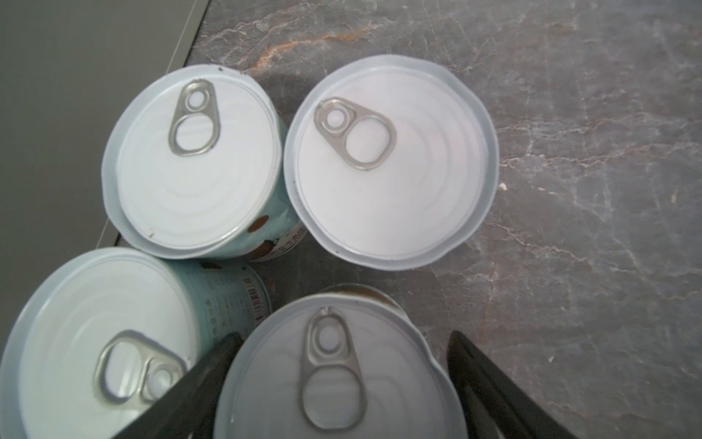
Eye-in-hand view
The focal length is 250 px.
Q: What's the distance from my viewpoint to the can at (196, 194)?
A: 9.5 centimetres
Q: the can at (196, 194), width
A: 7.4 centimetres
